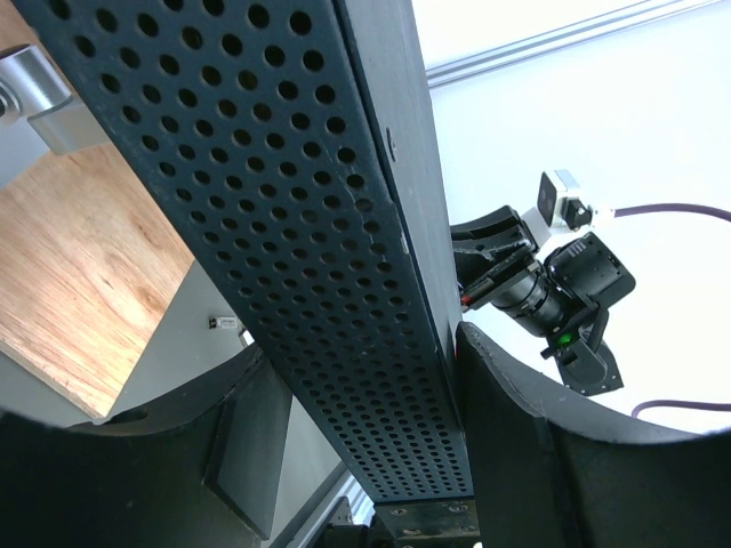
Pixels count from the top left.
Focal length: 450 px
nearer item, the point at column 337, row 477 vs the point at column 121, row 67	the point at column 121, row 67
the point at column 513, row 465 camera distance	8.4cm
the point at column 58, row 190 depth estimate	35.5cm
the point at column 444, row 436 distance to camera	13.5cm
